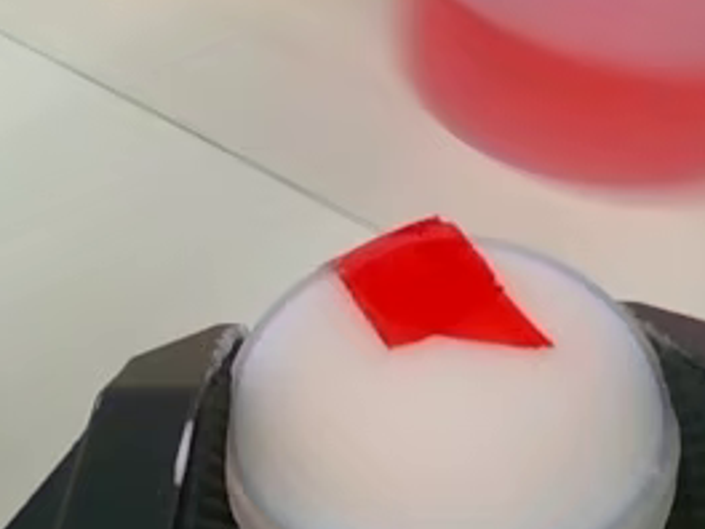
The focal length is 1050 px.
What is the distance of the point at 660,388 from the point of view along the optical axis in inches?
3.19

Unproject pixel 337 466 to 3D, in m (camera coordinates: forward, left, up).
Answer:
(0.077, 0.001, -0.015)

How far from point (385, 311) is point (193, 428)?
0.063 ft

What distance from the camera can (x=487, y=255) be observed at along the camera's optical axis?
0.295 ft

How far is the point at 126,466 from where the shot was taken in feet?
0.23

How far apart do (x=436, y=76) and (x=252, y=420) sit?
31.2 cm

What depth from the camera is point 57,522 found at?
65mm

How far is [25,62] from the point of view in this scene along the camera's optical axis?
39.9 cm

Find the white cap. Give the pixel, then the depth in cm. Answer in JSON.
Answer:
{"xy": [447, 444], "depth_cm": 7.7}

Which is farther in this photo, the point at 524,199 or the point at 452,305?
the point at 524,199

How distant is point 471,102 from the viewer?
0.37 metres

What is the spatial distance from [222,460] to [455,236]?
1.01 inches

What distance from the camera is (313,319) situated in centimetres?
8.6

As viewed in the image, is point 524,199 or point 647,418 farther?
point 524,199

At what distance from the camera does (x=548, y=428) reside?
77mm

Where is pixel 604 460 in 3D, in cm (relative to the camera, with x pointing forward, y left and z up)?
(7.6, -1.8, -1.4)

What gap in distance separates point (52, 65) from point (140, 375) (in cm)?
34.5
